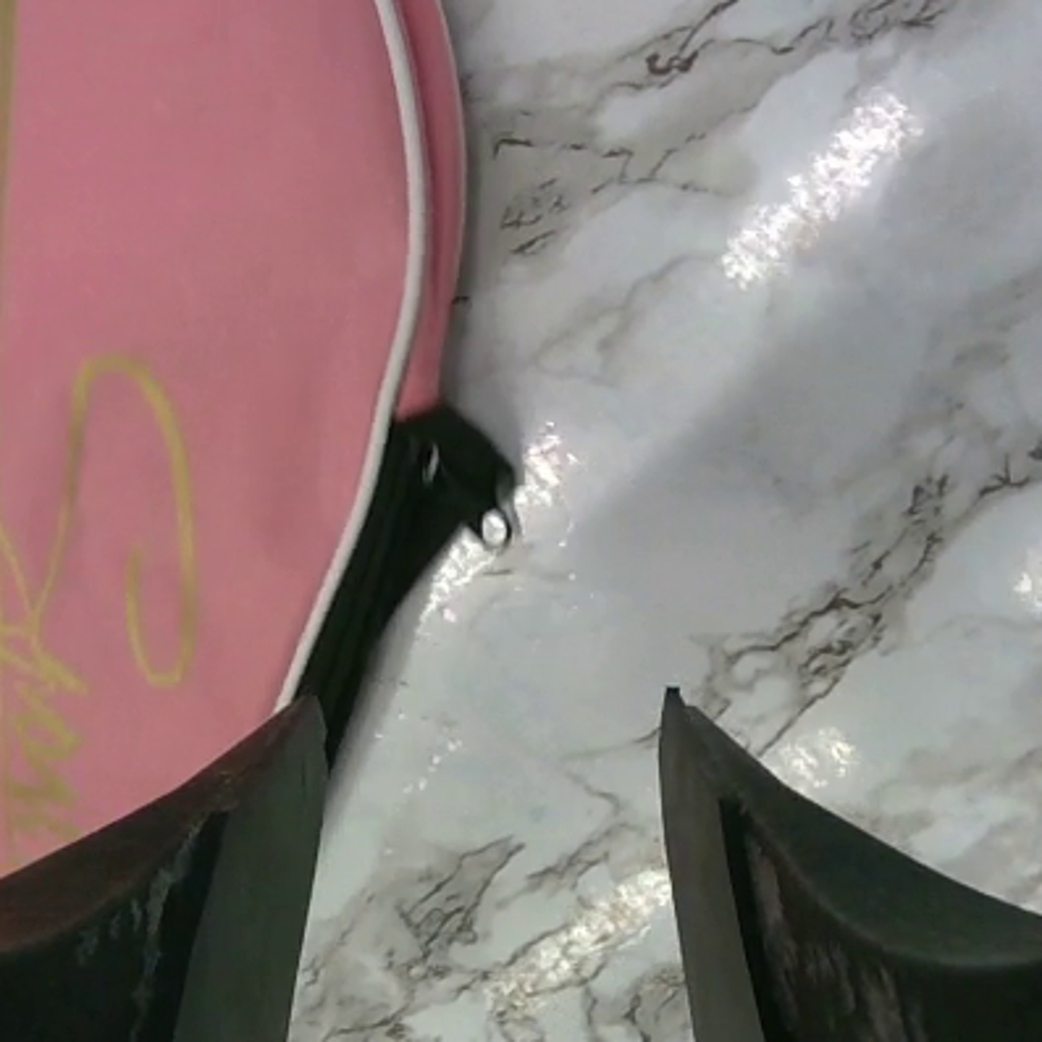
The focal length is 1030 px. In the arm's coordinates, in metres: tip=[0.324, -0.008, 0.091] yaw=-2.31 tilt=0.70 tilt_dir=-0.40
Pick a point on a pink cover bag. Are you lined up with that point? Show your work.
Pink cover bag: at (80, 465)
Where the gripper would land if lowered vertically: (602, 611)
Gap right in the image: about -0.121 m
Gap up in the image: about 0.032 m
Image right, in the arm's axes = (cos(yaw), sin(yaw)) = (cos(-2.31), sin(-2.31)) = (-0.674, -0.739)
Image up, in the arm's axes = (-sin(yaw), cos(yaw)) = (0.739, -0.674)
Move = gap right * image right + gap up * image up = -0.121 * (-0.674, -0.739) + 0.032 * (0.739, -0.674) = (0.105, 0.068) m
Goal = tip + move = (0.324, -0.008) + (0.105, 0.068) = (0.429, 0.060) m
Length of the move = sqrt(0.105^2 + 0.068^2) = 0.125 m
Lined up (within 0.02 m)? 0.125 >= 0.02, so no
